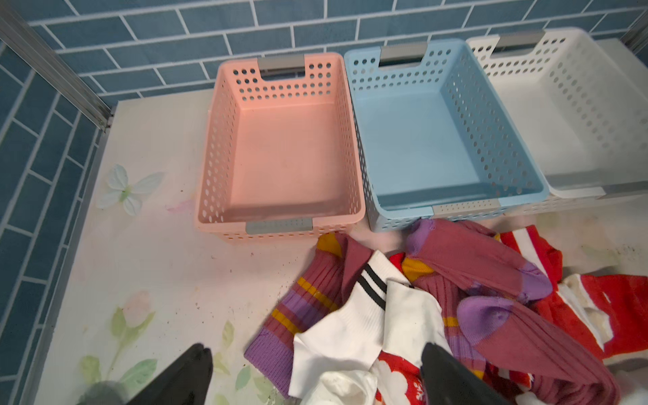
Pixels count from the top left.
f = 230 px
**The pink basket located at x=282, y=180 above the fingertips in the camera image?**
Yes

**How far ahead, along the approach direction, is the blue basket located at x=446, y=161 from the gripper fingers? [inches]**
12.7 inches

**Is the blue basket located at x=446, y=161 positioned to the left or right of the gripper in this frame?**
Right

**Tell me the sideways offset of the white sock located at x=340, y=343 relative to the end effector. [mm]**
Right by 28 millimetres

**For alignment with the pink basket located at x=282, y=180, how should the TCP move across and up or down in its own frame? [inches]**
Left by 2.3 inches, down by 1.4 inches

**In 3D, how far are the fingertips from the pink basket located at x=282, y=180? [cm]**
31.5 centimetres

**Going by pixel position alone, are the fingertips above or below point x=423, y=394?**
Above

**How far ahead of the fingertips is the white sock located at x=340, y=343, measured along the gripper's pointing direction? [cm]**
11.5 centimetres

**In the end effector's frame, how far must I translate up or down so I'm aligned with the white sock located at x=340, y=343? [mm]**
Down by 161 millimetres

